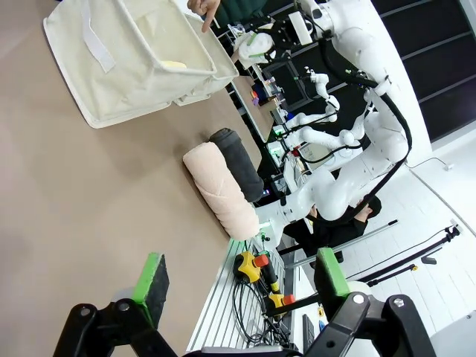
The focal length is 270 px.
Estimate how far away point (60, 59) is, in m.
0.301
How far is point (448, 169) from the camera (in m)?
3.234
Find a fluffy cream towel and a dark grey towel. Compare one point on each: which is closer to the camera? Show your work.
Fluffy cream towel: at (216, 182), depth ≈ 51.7 cm
Dark grey towel: at (225, 137), depth ≈ 65.7 cm
Comparison: 51.7 < 65.7
Closer: fluffy cream towel
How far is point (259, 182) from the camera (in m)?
0.709
